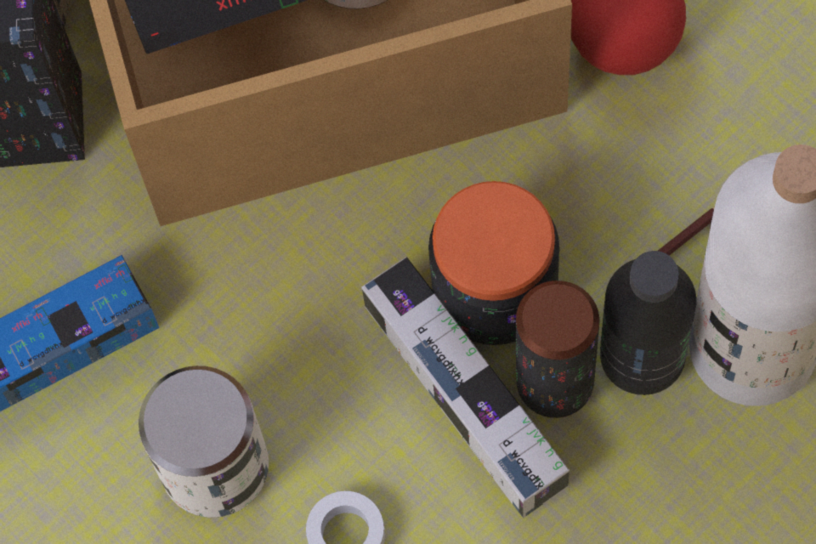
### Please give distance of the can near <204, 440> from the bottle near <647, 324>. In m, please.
0.29

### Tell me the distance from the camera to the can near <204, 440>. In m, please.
1.58

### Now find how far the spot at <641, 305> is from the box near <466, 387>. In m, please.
0.15

